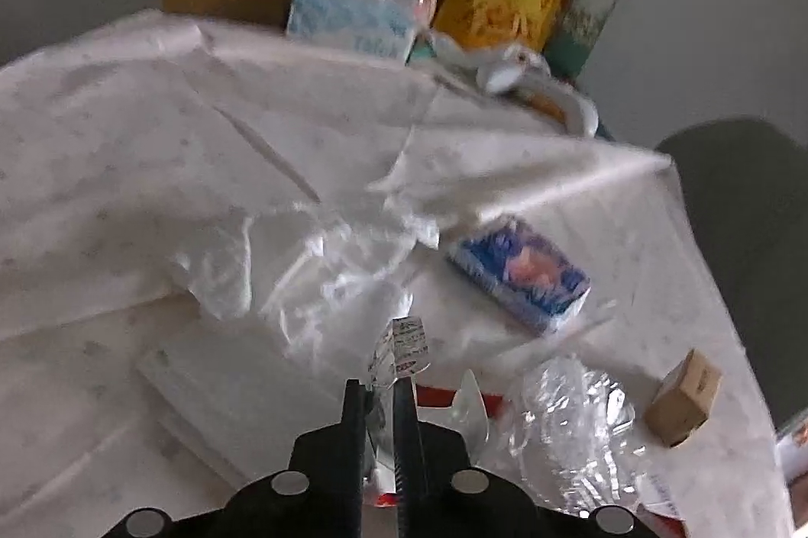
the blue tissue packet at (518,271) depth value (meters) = 0.249
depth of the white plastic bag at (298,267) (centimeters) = 17.9
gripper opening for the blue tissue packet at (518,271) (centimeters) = 6.8
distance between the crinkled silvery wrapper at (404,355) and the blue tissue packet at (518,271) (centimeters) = 13.6
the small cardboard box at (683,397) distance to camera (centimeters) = 19.1
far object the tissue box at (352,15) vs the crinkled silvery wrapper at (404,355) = tissue box
